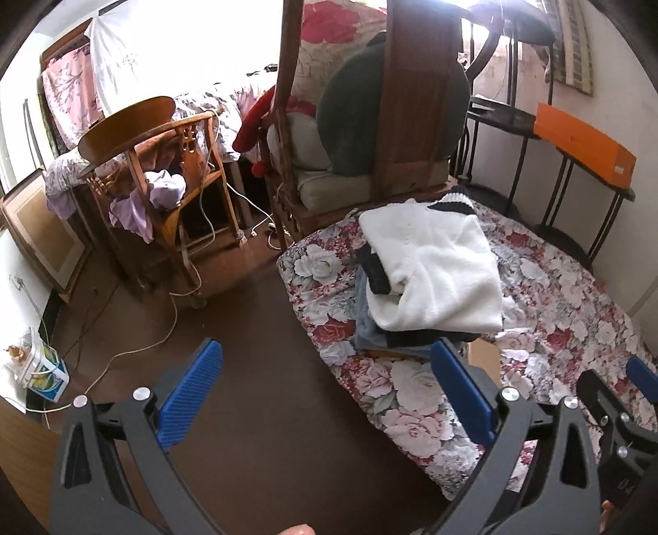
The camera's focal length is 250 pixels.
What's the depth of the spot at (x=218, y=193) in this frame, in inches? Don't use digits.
forty-two inches
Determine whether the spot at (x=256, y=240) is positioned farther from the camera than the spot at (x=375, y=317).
yes
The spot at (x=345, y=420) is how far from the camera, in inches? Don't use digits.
twenty-six inches
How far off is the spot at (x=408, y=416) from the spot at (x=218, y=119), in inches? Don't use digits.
forty-five inches
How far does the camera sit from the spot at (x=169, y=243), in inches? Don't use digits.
twenty-nine inches
